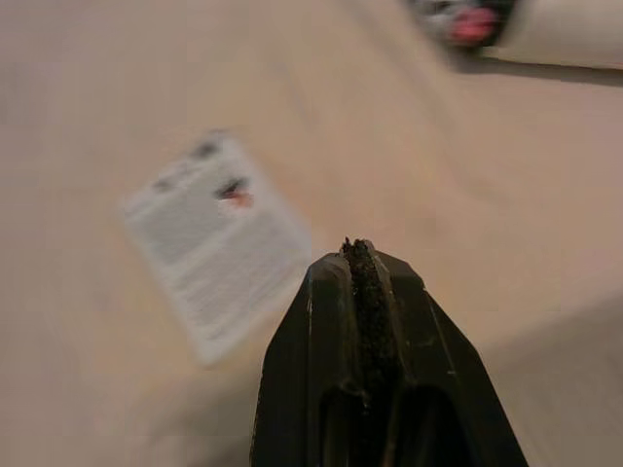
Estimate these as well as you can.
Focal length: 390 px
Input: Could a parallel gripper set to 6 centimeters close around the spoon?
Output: I can't tell, because I don't see any spoon.
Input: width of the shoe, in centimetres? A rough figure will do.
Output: No shoe in view, so I can't say.
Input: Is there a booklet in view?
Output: Yes.
